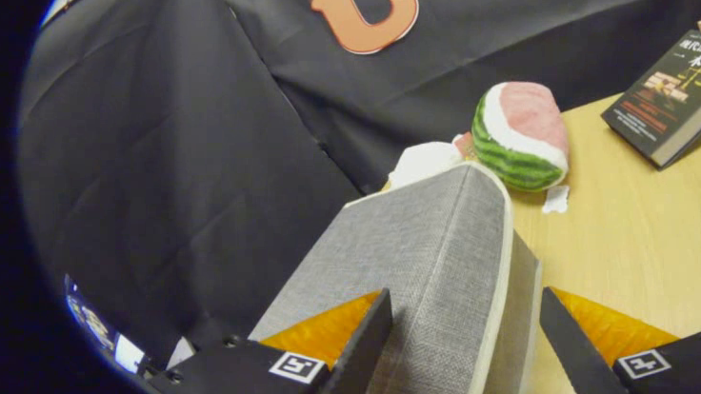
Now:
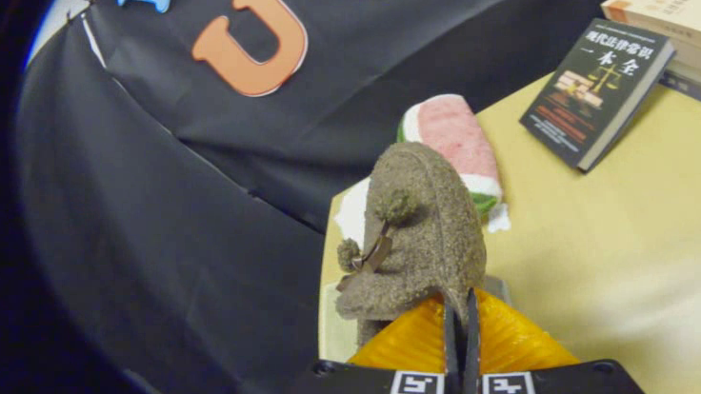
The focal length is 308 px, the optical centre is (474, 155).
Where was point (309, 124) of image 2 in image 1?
[397, 93]
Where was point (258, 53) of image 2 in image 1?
[370, 16]
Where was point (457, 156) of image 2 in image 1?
[530, 122]
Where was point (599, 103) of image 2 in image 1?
[684, 97]
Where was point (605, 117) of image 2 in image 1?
[688, 110]
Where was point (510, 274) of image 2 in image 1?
[552, 254]
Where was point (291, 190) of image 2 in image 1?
[357, 152]
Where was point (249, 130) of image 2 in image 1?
[336, 87]
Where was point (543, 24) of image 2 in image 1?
[642, 39]
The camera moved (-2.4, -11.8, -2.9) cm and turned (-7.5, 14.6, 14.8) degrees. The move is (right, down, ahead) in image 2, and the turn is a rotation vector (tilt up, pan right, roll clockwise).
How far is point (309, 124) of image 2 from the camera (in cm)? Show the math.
Match in image 1: (397, 93)
Lens distortion: too large to triangulate
Depth by eye: about 74.8 cm
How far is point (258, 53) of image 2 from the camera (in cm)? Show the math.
Match in image 1: (370, 16)
Lens distortion: too large to triangulate
Depth by eye: about 59.3 cm
